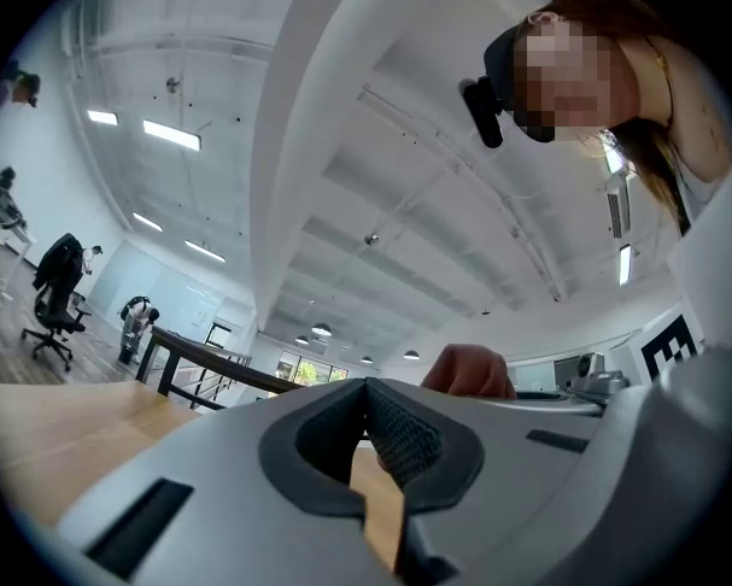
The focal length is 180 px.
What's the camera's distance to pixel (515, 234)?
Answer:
About 2.39 m.
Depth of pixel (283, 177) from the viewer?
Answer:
About 1.24 m.
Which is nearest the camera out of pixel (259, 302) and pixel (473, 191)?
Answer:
Pixel (473, 191).
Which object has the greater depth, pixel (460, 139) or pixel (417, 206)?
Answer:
Pixel (417, 206).
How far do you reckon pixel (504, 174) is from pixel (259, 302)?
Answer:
About 4.72 m.
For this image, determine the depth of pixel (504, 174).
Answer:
About 1.72 m.
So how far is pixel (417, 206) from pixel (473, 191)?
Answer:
About 0.85 m.
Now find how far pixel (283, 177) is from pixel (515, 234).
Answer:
About 3.26 m.
